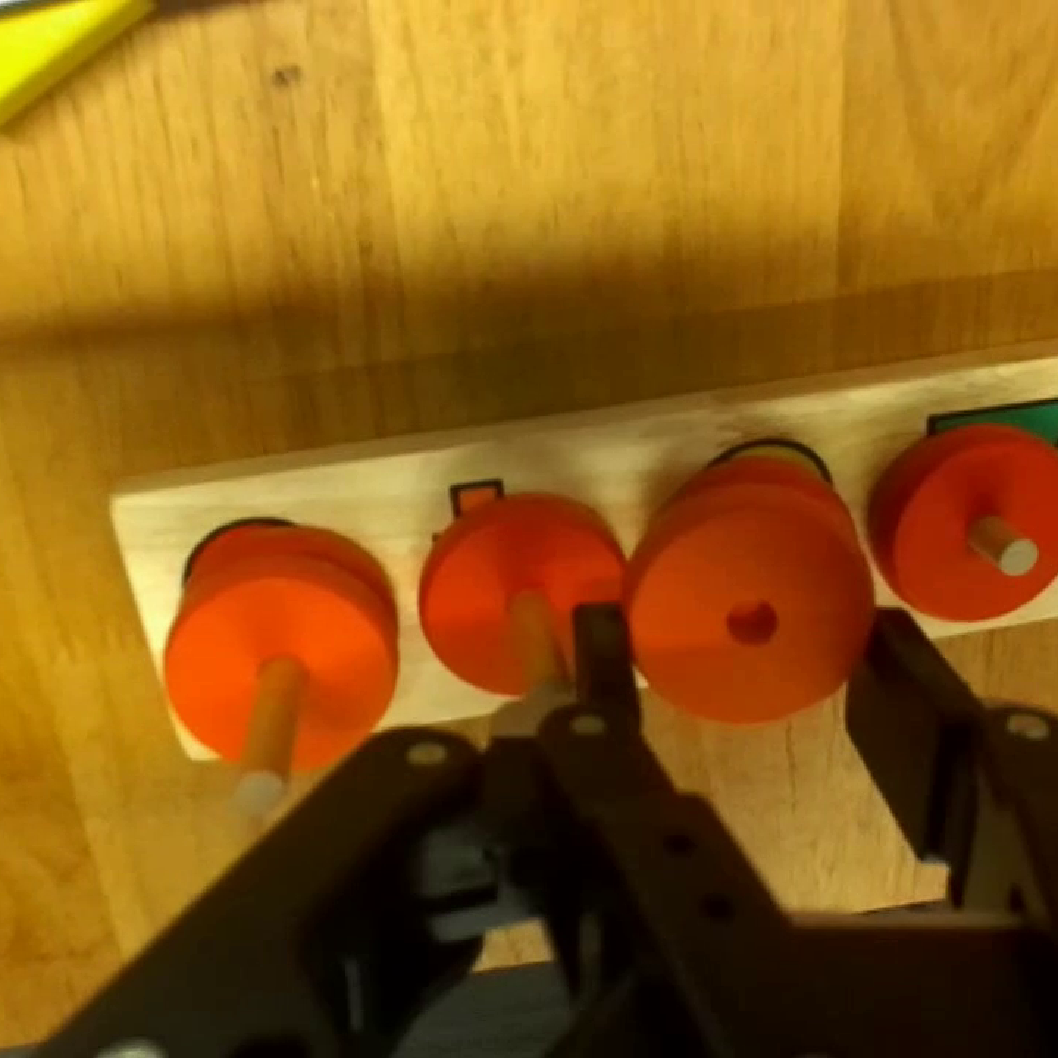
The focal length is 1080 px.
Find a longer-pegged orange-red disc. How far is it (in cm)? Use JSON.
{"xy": [503, 581], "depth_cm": 17.7}
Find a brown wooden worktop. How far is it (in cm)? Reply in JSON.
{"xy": [560, 160], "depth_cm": 17.6}
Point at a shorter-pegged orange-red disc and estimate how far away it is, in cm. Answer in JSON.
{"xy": [942, 507], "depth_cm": 17.8}
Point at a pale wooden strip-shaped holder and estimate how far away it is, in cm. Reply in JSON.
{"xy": [854, 428], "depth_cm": 18.2}
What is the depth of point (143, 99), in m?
0.165
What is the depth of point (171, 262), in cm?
17.4
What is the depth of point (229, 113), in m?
0.167
